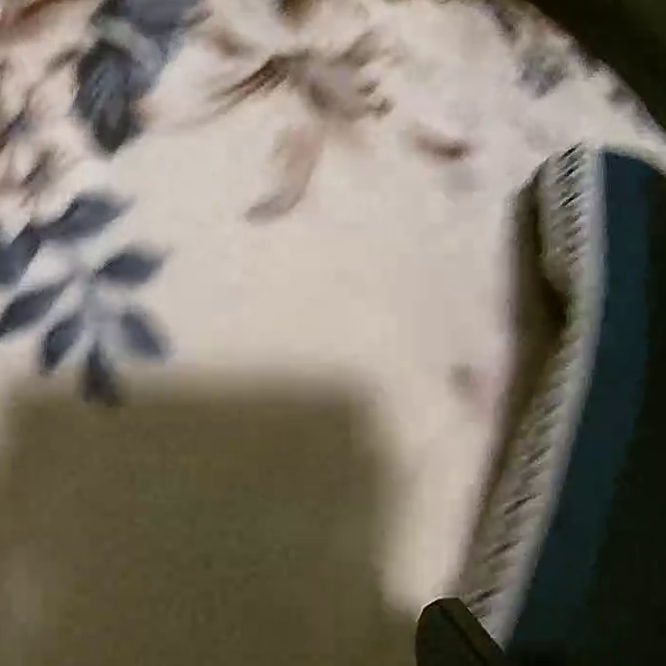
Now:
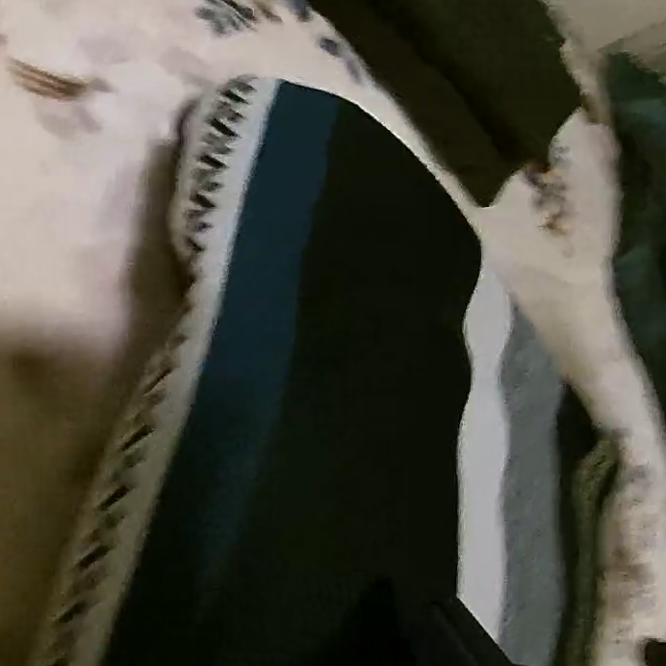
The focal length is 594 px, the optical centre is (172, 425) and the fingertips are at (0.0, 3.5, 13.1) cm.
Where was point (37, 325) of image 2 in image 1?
[462, 347]
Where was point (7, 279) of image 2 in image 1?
[438, 309]
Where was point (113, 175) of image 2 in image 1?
[497, 227]
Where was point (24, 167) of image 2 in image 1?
[435, 218]
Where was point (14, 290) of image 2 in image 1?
[444, 318]
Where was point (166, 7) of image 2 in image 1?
[495, 73]
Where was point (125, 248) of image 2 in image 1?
[512, 285]
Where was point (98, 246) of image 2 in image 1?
[495, 284]
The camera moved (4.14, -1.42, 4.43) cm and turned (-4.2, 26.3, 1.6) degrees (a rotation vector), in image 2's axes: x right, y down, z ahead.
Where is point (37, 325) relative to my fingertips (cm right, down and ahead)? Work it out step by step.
Match in image 1: (462, 347)
Lens distortion: too large to triangulate
Estimated depth ≈ 14.8 cm
Right of the camera ≈ -3.5 cm
Down from the camera ≈ -2.6 cm
Offset = (right, down, depth) − fingertips = (-3.5, -2.6, 14.8) − (0.0, 3.5, 13.1) = (-3.5, -6.1, 1.7) cm
Would the fingertips close on that exact spot? no
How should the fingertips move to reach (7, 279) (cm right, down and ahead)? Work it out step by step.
Match in image 1: (438, 309)
Lens distortion: too large to triangulate
Estimated depth ≈ 14.5 cm
Right of the camera ≈ -4.2 cm
Down from the camera ≈ -3.7 cm
Offset = (right, down, depth) − fingertips = (-4.2, -3.7, 14.5) − (0.0, 3.5, 13.1) = (-4.2, -7.2, 1.4) cm
Would the fingertips close on that exact spot? no
